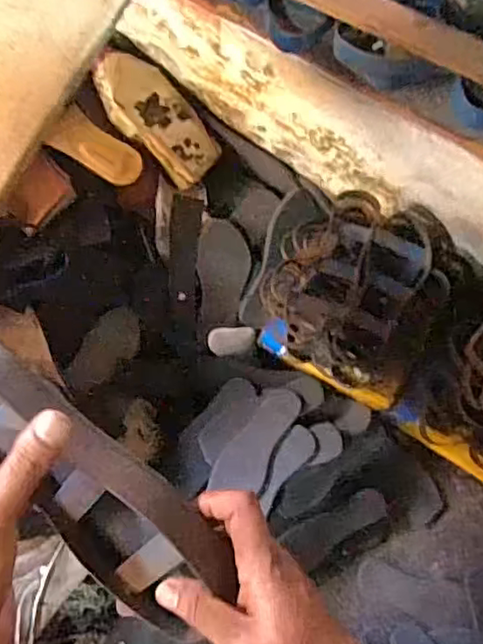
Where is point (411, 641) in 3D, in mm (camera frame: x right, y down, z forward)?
(318, 598, 1167)

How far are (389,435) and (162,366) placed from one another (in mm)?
473

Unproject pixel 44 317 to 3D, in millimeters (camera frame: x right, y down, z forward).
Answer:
(-326, -7, 1002)

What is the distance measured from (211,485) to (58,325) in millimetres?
409

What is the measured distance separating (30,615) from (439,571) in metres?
0.760

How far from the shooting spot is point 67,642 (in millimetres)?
1102

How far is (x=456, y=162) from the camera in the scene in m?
0.818

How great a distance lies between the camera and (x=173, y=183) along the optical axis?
1037mm

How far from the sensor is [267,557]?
37.7 cm

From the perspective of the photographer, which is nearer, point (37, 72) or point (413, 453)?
point (37, 72)

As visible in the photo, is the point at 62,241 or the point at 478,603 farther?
the point at 478,603

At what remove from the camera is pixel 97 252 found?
103.3 cm

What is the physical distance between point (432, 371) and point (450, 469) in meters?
0.358

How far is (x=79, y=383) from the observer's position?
41.89 inches

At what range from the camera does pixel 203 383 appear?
1.145 m

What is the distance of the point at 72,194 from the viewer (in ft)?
3.211

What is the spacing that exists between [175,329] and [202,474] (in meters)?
0.270

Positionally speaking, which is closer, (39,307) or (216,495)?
(216,495)

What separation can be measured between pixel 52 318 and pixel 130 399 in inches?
8.18

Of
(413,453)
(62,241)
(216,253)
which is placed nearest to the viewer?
(62,241)

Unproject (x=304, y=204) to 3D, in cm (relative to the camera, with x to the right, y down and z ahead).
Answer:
(10.8, -20.3, 106.4)

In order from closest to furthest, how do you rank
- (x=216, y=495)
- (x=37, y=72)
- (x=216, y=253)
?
(x=216, y=495) → (x=37, y=72) → (x=216, y=253)

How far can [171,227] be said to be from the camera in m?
1.071
